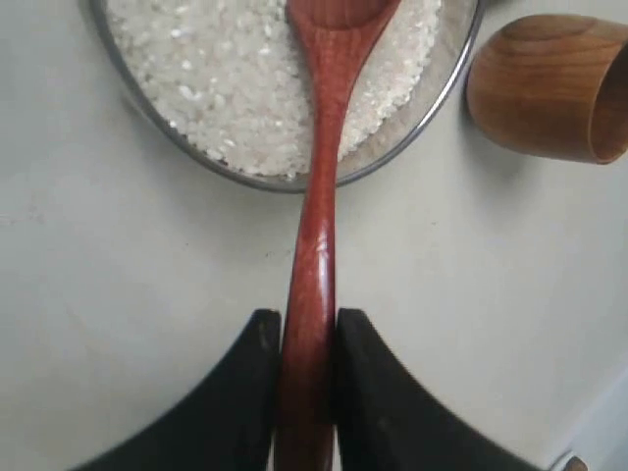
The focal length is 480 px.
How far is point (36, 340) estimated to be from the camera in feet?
0.642

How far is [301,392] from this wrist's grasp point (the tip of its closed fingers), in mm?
23

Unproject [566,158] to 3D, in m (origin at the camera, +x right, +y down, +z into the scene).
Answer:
(0.133, -0.030, 0.256)

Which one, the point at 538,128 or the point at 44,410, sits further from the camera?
the point at 538,128

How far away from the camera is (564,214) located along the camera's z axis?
1.372ft

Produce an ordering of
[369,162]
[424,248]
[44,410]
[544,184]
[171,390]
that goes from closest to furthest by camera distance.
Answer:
1. [369,162]
2. [44,410]
3. [171,390]
4. [424,248]
5. [544,184]

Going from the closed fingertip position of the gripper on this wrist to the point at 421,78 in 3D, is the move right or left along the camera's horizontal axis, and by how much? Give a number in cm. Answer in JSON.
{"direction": "right", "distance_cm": 4.2}

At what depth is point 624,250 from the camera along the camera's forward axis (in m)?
0.525

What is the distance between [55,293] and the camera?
0.634ft

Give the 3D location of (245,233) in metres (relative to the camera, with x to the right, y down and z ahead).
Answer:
(-0.033, 0.008, 0.235)

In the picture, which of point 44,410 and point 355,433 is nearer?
point 355,433

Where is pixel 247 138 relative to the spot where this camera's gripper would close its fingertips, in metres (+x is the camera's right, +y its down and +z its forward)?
(-0.019, -0.056, 0.028)

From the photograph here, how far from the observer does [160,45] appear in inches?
4.99

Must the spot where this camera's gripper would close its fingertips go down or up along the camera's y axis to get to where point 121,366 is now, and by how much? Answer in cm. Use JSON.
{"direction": "down", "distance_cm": 3.7}

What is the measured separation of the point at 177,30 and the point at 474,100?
0.195m

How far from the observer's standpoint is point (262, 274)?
9.85 inches

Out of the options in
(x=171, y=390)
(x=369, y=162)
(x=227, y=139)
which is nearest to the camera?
(x=227, y=139)

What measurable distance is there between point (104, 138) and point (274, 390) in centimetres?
12.9

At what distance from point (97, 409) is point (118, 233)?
3.39 inches

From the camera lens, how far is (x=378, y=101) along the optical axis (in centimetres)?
18.1

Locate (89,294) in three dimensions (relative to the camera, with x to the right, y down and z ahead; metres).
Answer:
(-0.092, 0.033, 0.202)

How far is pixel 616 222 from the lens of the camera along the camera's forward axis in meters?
0.487

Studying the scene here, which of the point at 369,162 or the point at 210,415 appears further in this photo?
the point at 369,162

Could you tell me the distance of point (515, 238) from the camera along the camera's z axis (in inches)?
15.19

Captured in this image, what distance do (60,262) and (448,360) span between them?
0.306m

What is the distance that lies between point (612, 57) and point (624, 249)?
0.381 meters

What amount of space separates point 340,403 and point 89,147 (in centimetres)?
13.6
